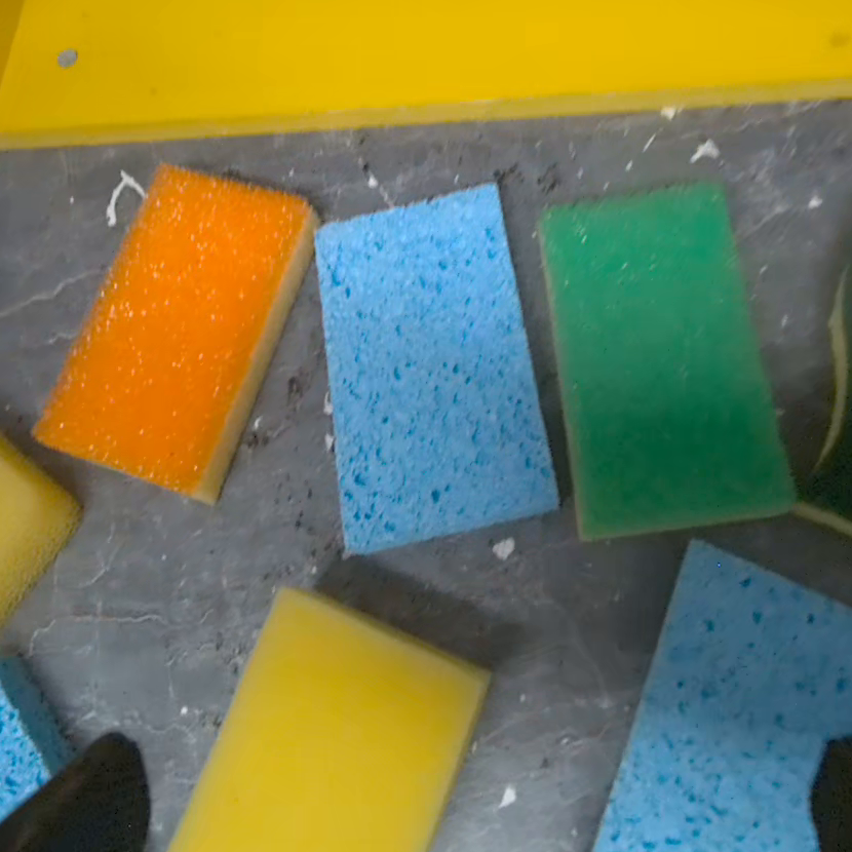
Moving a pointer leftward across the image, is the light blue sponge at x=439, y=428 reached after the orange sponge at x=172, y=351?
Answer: No
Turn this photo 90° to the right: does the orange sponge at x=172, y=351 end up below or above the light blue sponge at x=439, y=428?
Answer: Above
